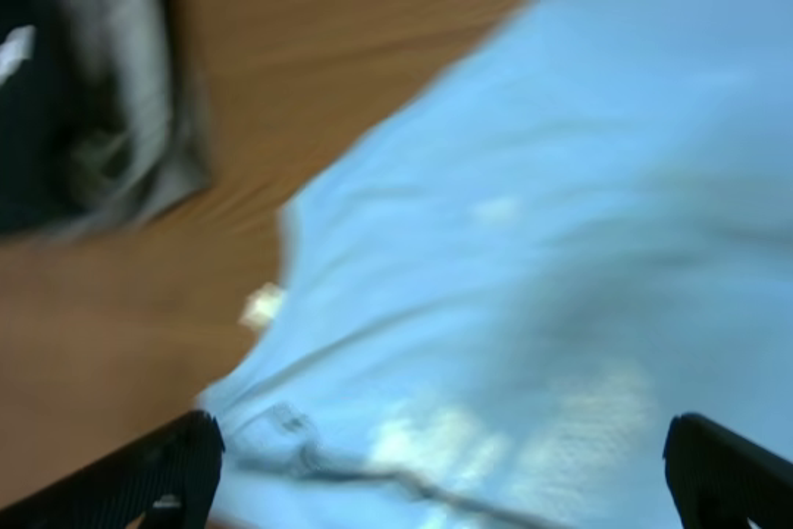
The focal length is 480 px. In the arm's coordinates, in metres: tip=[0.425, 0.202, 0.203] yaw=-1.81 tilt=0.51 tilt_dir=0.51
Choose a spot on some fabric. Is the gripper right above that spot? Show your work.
Fabric: pixel (569, 276)
Spot straight below the gripper: (566, 300)
Gap right in the image ~ 0.002 m
Gap up in the image ~ 0.014 m
Image right, in the arm's axes = (cos(yaw), sin(yaw)) = (cos(-1.81), sin(-1.81)) = (-0.237, -0.972)
Image up, in the arm's axes = (-sin(yaw), cos(yaw)) = (0.972, -0.237)
Move = gap right * image right + gap up * image up = 0.002 * (-0.237, -0.972) + 0.014 * (0.972, -0.237) = (0.013, -0.005) m
New position = tip + move = (0.425, 0.202) + (0.013, -0.005) = (0.438, 0.197) m
Distance to move = sqrt(0.013**2 + (-0.005)**2) = 0.014 m
Lined up (within 0.02 m)? 0.014 < 0.02, so yes
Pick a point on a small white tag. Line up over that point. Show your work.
Small white tag: pixel (13, 52)
Spot straight below the gripper: (566, 300)
Gap right in the image ~ -0.382 m
Gap up in the image ~ 0.170 m
Image right, in the arm's axes = (cos(yaw), sin(yaw)) = (cos(-1.81), sin(-1.81)) = (-0.237, -0.972)
Image up, in the arm's axes = (-sin(yaw), cos(yaw)) = (0.972, -0.237)
Move = gap right * image right + gap up * image up = -0.382 * (-0.237, -0.972) + 0.170 * (0.972, -0.237) = (0.256, 0.331) m
New position = tip + move = (0.425, 0.202) + (0.256, 0.331) = (0.681, 0.533) m
Distance to move = sqrt(0.256**2 + 0.331**2) = 0.418 m
Already lined up (within 0.02 m)? 0.418 >= 0.02, so no
